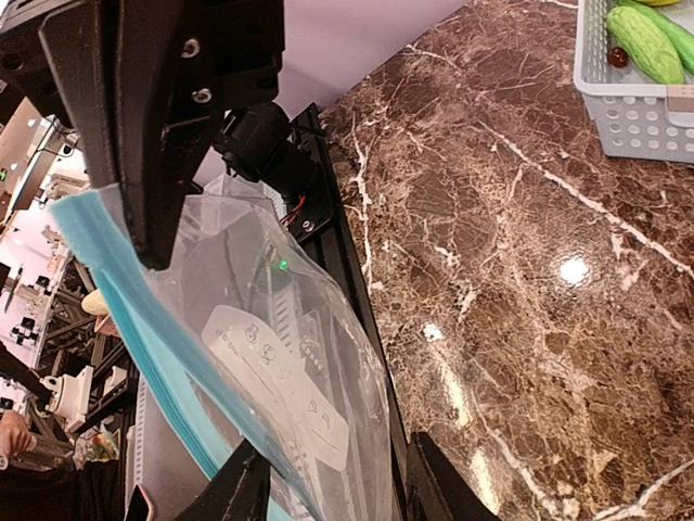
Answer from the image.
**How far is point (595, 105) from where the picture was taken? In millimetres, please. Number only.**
192

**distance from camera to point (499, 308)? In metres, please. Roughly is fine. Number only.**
0.25

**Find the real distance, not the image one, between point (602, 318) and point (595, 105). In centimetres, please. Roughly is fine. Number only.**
14

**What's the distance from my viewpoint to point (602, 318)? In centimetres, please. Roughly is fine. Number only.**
20

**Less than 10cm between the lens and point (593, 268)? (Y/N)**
N

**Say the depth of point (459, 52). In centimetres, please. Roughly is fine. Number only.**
42

